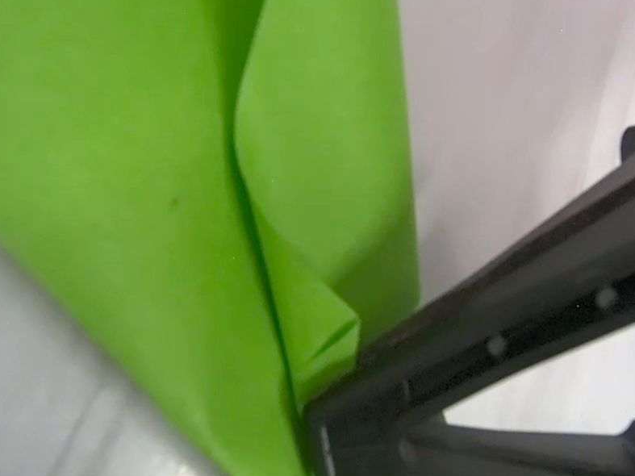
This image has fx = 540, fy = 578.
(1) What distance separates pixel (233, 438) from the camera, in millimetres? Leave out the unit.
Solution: 81
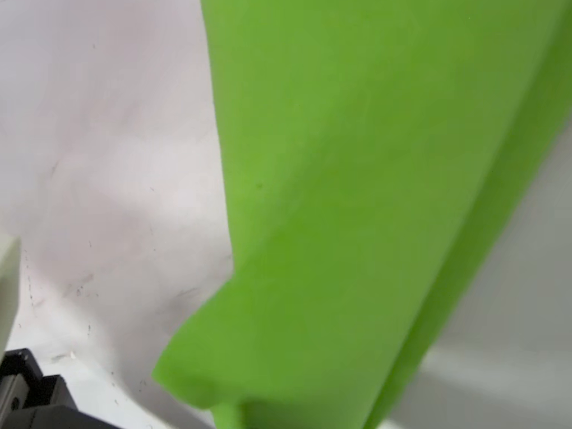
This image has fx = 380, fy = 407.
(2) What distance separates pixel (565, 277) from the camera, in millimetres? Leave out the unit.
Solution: 70
